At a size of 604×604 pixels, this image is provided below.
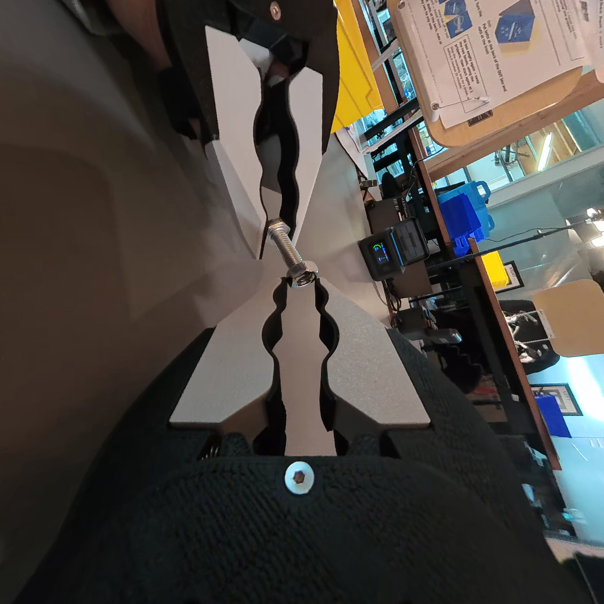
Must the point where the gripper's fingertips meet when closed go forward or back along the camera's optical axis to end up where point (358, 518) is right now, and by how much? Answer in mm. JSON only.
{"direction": "back", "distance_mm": 109}

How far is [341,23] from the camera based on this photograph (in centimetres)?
22.9

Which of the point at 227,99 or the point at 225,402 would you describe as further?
the point at 227,99

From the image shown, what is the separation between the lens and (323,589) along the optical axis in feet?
0.124

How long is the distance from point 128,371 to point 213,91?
0.422 feet

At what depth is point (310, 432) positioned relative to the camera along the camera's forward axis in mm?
198

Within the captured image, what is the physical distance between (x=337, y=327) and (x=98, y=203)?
12.6 centimetres

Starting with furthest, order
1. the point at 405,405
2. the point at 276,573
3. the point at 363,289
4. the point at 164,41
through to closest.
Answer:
1. the point at 363,289
2. the point at 164,41
3. the point at 405,405
4. the point at 276,573

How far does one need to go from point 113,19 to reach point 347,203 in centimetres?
34.8

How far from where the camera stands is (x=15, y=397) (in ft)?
0.276

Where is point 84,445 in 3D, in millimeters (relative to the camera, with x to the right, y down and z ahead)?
(-81, 53, 94)

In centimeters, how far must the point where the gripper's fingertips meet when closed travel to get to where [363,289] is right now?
24.9

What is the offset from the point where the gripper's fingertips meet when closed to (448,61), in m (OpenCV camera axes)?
(0.267, -0.427, 0.309)

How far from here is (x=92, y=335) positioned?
0.344ft

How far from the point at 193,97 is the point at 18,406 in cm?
13.4

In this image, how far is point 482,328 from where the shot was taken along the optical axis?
1412 mm

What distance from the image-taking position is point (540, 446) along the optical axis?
1.223 m

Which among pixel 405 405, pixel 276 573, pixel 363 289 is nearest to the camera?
pixel 276 573

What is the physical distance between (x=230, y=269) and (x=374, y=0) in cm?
329.2

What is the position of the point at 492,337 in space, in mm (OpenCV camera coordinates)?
(1068, 200, 1423)

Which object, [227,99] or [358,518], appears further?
[227,99]

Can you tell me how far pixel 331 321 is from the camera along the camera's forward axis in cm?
10.0

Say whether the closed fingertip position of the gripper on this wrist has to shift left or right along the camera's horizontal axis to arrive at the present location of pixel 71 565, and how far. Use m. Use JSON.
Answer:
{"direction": "left", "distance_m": 0.039}

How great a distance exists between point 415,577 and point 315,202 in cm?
33.6

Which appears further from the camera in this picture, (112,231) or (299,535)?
(112,231)

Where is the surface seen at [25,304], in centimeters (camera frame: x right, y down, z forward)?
(-10.0, 0.1, 9.2)

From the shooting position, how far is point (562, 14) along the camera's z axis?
0.414 meters
